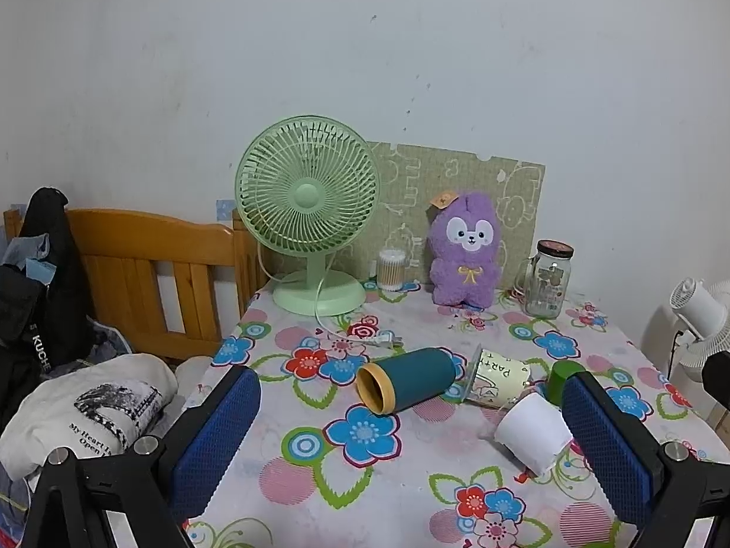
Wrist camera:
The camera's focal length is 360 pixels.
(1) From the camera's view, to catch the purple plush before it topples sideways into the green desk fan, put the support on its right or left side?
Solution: left
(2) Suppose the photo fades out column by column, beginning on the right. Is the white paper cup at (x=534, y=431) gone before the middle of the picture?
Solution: yes
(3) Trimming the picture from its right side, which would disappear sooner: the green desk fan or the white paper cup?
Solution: the white paper cup
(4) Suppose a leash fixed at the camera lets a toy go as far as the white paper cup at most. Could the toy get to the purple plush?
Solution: no
